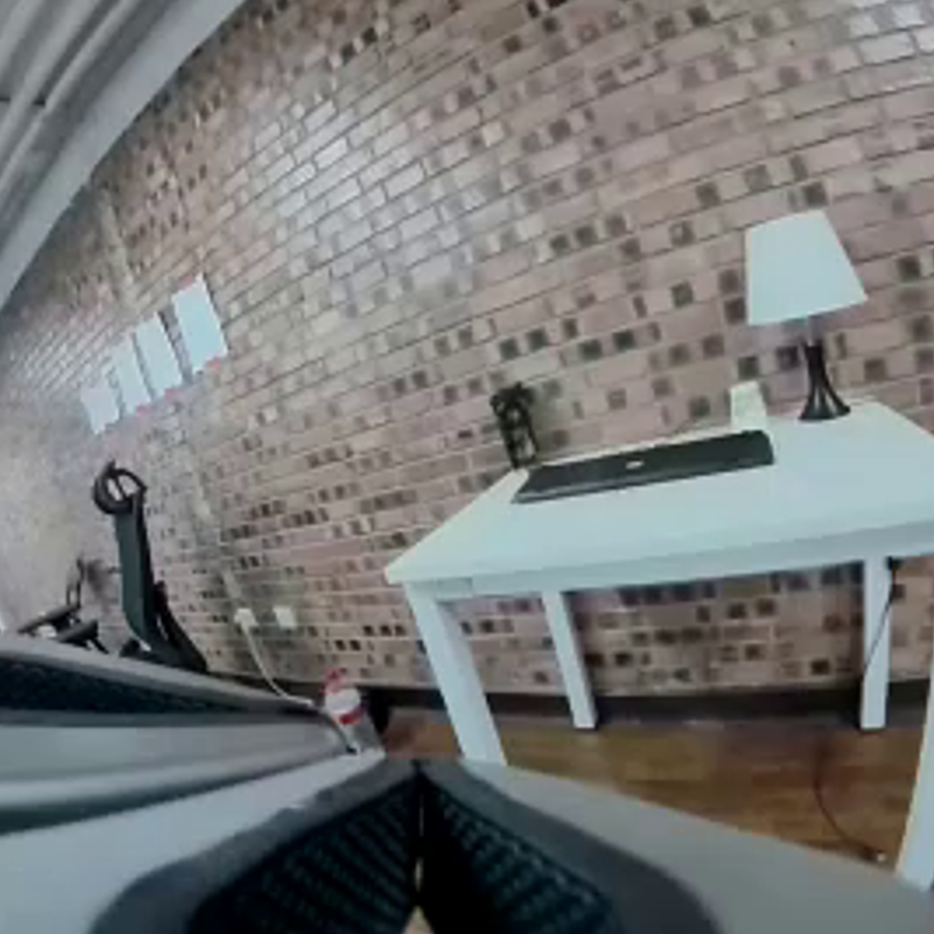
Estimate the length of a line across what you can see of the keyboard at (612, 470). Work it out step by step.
Physical span ≈ 43.2 cm
Opposite edges: (523, 484), (772, 445)
Apparent span = √((772 - 523)² + (484 - 445)²) = 252 px
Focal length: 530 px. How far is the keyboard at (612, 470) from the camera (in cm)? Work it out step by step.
Distance = focal length · physical span / apparent span = 530 · 43.2 / 252 = 90.9 cm
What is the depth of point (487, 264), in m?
1.195
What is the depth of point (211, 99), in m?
1.436
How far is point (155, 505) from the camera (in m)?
2.240
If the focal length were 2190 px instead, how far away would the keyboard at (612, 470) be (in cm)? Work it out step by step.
Distance = focal length · physical span / apparent span = 2190 · 43.2 / 252 = 375.4 cm
